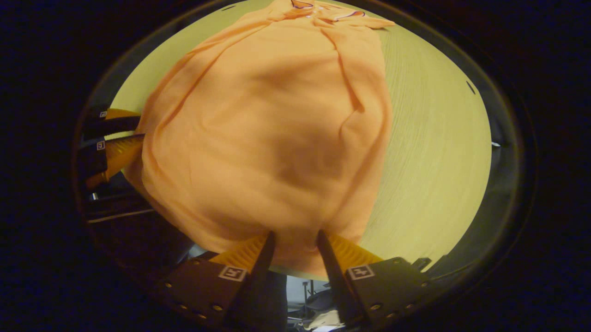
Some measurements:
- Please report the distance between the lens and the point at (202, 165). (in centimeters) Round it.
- Around 12cm.
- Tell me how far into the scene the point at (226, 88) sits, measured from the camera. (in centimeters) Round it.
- 11cm, roughly.
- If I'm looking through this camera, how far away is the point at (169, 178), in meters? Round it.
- Estimated at 0.13m.
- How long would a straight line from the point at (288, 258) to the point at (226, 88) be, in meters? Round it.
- That's roughly 0.21m.
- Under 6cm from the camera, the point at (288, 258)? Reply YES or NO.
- NO.
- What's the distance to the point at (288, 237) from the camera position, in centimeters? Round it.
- The camera is 13cm from the point at (288, 237).
